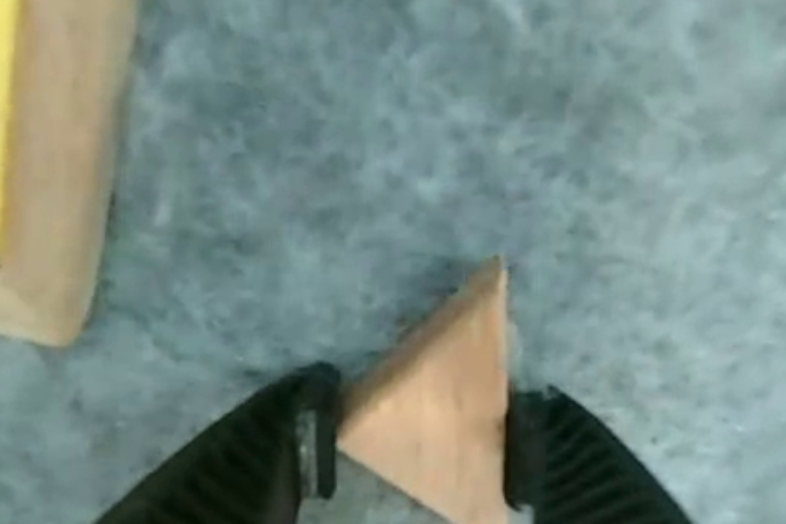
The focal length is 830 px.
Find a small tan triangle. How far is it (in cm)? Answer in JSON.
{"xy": [444, 385], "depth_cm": 10.1}
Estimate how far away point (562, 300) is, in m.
0.105
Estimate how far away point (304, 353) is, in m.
0.111
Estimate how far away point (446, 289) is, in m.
0.105
